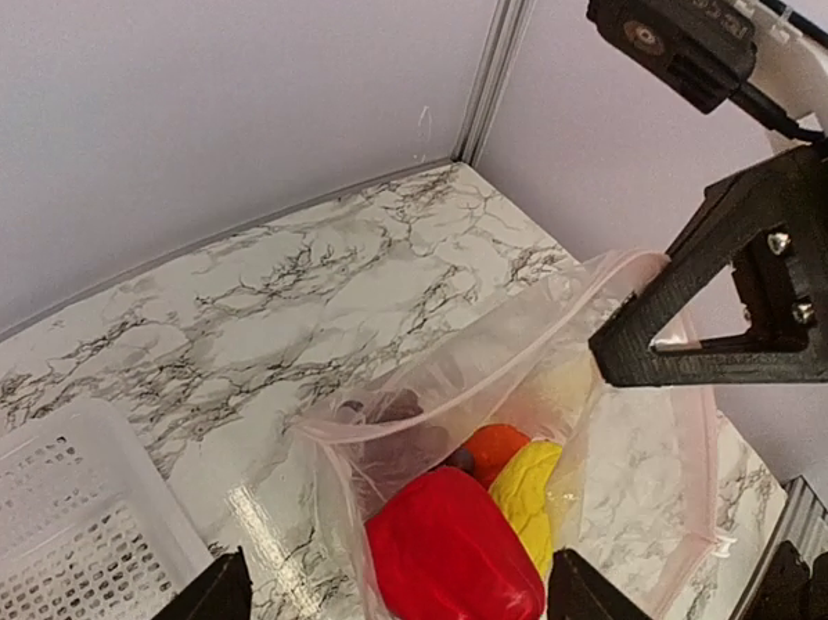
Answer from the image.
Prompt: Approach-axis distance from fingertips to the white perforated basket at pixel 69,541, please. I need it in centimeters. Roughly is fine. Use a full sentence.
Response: The approach depth from the fingertips to the white perforated basket at pixel 69,541 is about 14 centimeters.

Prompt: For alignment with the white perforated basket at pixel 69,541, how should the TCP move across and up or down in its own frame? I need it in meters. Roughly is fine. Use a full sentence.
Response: In the gripper frame, pointing the fingers straight at the white perforated basket at pixel 69,541 calls for a shift of 0.28 meters to the left and 0.20 meters down.

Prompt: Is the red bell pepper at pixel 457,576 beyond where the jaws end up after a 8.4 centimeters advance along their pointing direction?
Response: No

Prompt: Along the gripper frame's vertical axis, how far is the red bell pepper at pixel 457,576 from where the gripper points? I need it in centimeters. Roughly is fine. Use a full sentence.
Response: In the tool frame, the vertical correction needed to align with the red bell pepper at pixel 457,576 is 7 centimeters down.

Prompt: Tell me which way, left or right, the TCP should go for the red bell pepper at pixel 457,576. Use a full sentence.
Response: To bring the tool in line with the red bell pepper at pixel 457,576, nudge it right.

